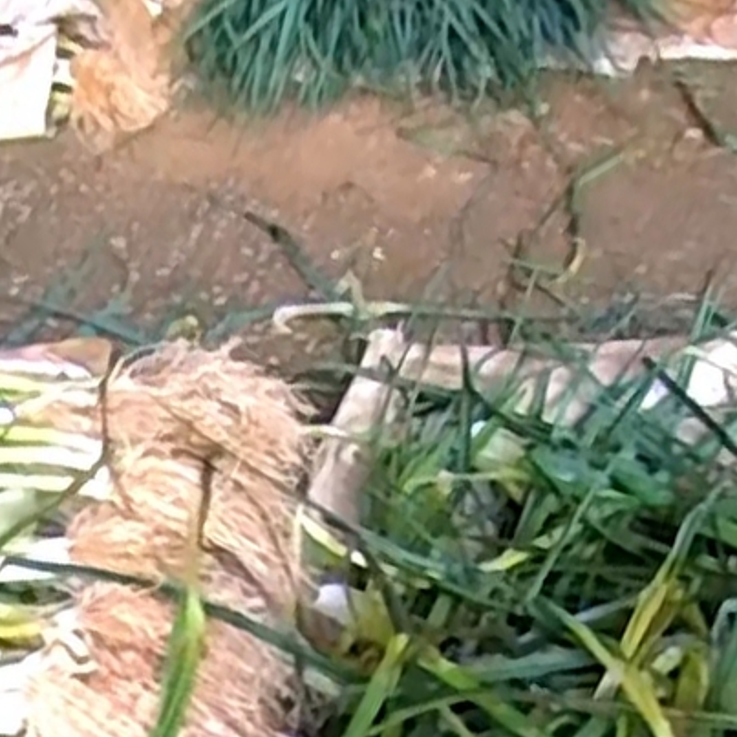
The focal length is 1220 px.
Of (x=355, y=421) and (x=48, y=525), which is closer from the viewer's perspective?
(x=48, y=525)

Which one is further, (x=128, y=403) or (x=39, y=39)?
(x=39, y=39)

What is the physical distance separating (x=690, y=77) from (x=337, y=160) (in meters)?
0.553

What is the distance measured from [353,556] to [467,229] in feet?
2.064

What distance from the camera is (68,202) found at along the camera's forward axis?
1480mm

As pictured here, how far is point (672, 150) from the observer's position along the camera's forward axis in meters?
1.569

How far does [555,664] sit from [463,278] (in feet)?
2.093

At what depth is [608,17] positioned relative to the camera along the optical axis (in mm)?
1770

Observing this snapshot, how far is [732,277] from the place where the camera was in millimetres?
1300

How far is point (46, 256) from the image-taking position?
4.541 feet

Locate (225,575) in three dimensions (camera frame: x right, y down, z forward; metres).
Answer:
(-0.080, 0.116, 0.679)

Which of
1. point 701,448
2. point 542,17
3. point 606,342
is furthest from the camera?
point 542,17

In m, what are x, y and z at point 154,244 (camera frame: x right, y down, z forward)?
(-0.243, -0.141, 1.381)

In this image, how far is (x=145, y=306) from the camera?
4.186 ft

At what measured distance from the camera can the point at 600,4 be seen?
1.759 m

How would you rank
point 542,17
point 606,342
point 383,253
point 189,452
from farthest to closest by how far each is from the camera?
1. point 542,17
2. point 383,253
3. point 606,342
4. point 189,452

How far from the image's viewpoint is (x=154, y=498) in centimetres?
67.5

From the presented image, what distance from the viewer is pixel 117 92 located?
161.4 centimetres

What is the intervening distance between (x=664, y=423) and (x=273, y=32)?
34.61 inches

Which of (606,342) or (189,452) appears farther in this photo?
(606,342)

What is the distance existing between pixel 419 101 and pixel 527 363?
24.00 inches

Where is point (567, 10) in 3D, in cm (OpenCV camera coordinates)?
(28.0, -50.4, 174.1)

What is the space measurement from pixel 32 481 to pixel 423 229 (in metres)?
0.759
